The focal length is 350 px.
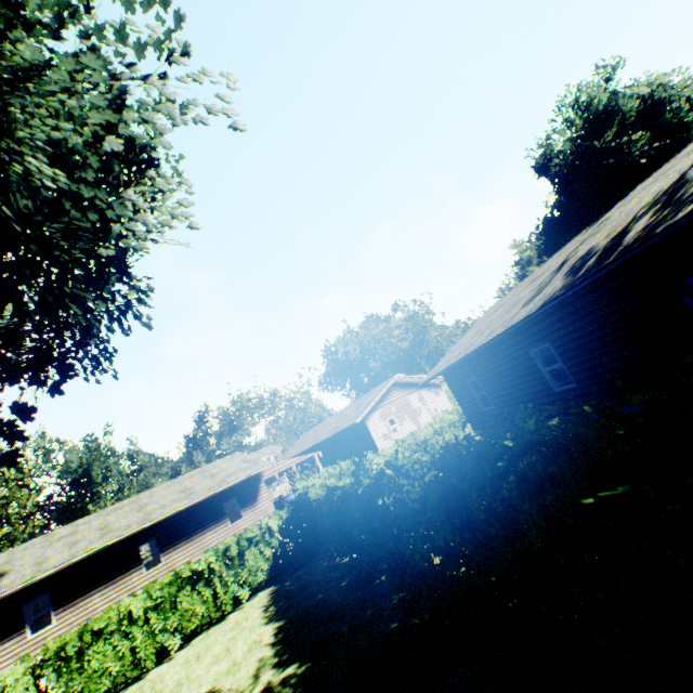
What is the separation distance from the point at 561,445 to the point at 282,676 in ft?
26.2

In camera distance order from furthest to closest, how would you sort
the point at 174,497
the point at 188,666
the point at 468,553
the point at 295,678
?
the point at 174,497
the point at 188,666
the point at 295,678
the point at 468,553

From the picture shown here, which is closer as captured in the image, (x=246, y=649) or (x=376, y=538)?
(x=376, y=538)

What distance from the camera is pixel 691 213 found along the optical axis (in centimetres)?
564

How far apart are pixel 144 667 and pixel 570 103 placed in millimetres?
65052

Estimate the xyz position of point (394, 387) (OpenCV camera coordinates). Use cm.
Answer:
(438, 369, 3148)

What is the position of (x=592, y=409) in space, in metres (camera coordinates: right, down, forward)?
(2.85, 0.73, 4.01)

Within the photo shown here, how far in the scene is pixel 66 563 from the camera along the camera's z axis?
17.5 m

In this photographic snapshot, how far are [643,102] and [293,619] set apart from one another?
71534 millimetres

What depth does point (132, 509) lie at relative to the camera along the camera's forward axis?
2247 centimetres

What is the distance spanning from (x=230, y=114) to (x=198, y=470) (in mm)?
25470

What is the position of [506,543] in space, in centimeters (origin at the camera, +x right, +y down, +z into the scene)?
(173, 213, 376)

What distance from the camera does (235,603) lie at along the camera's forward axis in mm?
12852

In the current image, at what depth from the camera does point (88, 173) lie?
7520 millimetres

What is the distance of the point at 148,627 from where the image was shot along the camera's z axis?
11.2m

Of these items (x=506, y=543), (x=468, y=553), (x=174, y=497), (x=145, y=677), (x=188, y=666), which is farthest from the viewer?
(x=174, y=497)

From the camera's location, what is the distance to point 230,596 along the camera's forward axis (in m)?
12.6

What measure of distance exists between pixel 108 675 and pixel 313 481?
8131 mm

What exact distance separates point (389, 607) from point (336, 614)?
1.75 m

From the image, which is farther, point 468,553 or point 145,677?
point 145,677

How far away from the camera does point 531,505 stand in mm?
2709

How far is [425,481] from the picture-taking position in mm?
4695

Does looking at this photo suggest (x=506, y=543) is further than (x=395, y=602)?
No
